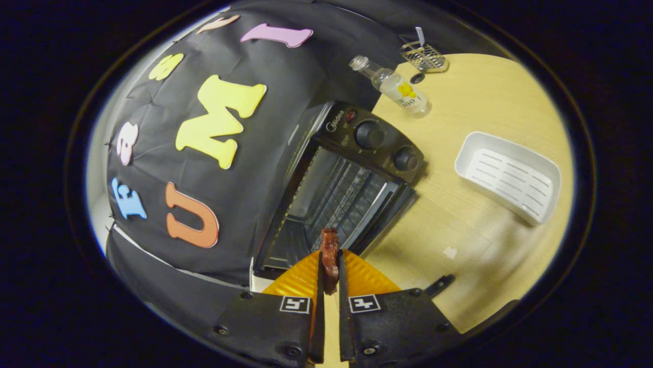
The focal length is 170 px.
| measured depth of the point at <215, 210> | 0.522 m |
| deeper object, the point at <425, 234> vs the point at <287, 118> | the point at <287, 118> |
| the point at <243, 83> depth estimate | 0.391 m |
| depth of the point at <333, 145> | 0.173 m |
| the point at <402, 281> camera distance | 0.203 m |
